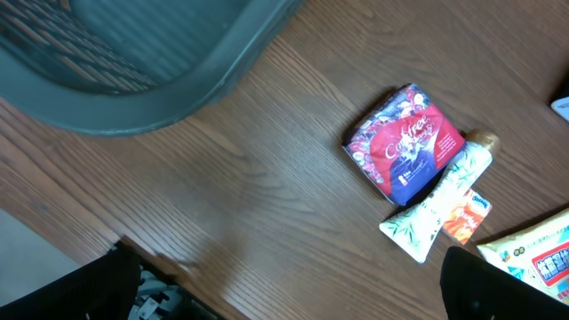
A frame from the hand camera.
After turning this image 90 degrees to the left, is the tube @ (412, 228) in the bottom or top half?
top
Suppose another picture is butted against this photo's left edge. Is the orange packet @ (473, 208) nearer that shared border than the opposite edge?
no
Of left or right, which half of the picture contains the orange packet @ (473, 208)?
right
